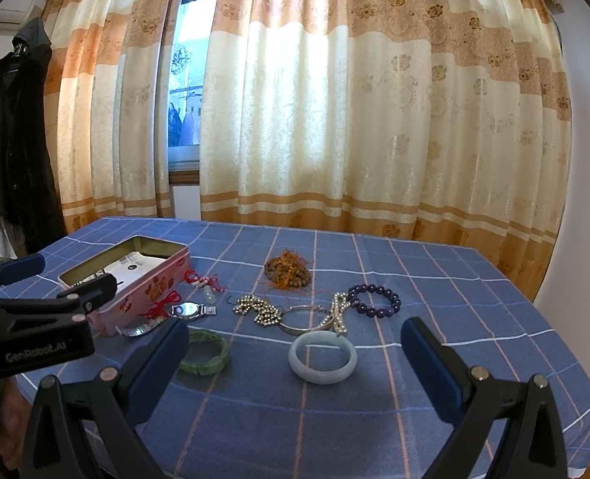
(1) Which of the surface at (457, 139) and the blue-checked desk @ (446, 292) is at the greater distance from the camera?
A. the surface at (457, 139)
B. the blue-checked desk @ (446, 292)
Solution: A. the surface at (457, 139)
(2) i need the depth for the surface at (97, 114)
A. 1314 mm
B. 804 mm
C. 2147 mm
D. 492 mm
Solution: B. 804 mm
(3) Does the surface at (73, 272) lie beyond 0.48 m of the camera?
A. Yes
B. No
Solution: B. No
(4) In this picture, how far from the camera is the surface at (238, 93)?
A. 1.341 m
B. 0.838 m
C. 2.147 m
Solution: B. 0.838 m
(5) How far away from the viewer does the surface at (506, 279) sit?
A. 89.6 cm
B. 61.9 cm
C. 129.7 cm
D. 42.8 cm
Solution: D. 42.8 cm
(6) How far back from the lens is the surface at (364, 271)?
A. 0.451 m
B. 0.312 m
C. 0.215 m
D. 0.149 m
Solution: A. 0.451 m
